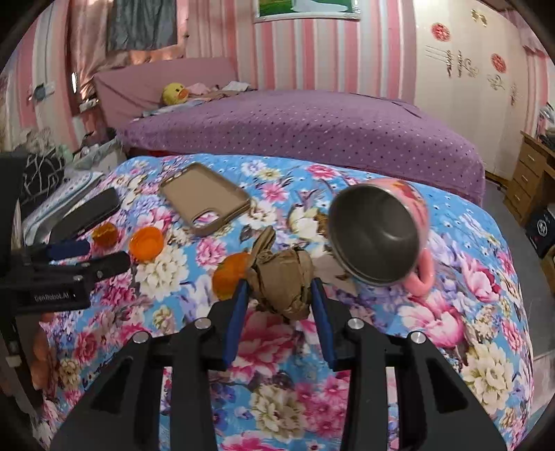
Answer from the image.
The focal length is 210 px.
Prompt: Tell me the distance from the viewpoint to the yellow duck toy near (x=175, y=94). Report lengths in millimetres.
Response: 1383 mm

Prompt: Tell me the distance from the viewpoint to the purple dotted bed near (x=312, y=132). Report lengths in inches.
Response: 29.2 in

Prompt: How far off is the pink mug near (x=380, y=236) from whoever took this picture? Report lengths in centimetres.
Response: 16.5 cm

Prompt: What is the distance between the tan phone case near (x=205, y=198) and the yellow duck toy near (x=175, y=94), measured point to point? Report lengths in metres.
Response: 1.746 m

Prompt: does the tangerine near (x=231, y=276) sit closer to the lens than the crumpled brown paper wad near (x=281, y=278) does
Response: no

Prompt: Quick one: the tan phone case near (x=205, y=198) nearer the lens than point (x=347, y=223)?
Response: no

